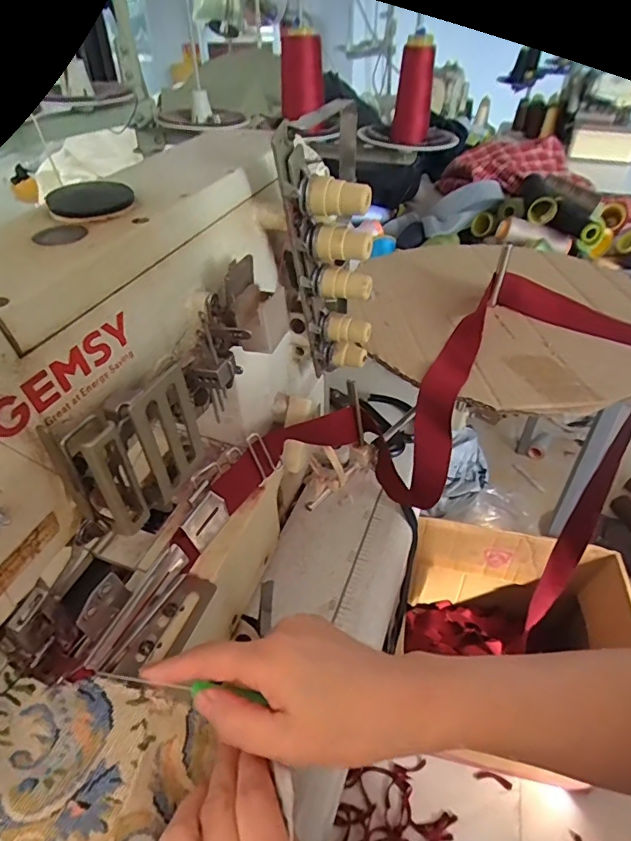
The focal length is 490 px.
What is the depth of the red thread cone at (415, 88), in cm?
59.7
